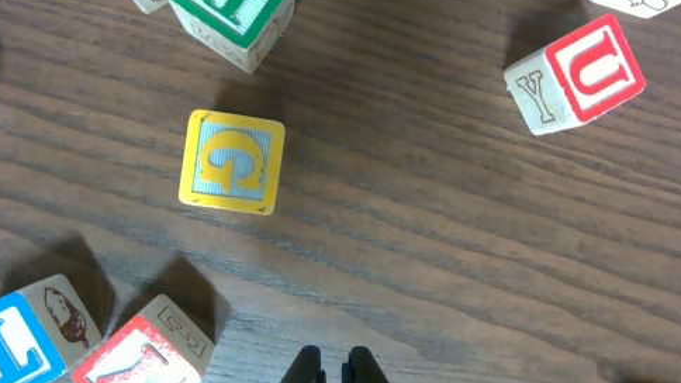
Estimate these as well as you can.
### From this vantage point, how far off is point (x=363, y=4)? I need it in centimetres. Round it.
Around 18 centimetres

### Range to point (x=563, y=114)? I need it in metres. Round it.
Around 0.17 metres

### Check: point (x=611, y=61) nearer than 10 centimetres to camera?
Nope

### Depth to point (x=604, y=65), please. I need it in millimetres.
Around 161 millimetres

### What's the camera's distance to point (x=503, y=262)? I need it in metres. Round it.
Around 0.19 metres

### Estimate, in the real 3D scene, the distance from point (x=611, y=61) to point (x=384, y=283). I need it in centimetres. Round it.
Around 11 centimetres

